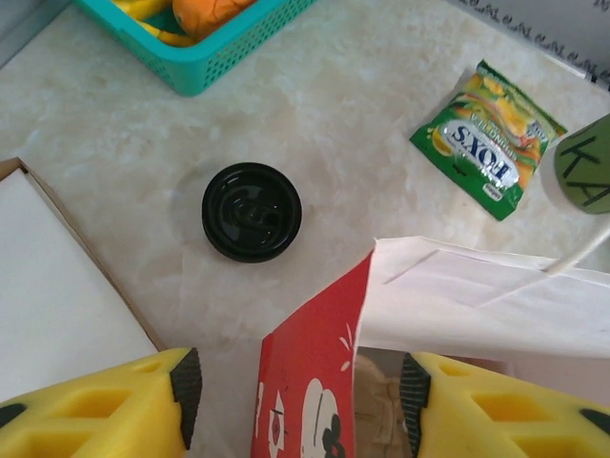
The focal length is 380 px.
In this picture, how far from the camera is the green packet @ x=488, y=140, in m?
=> 0.417
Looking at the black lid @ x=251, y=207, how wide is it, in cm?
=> 8.8
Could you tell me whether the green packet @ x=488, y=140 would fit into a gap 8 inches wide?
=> Yep.
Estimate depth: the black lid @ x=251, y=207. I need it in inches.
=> 13.8
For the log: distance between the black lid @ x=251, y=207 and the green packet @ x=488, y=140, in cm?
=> 27.7
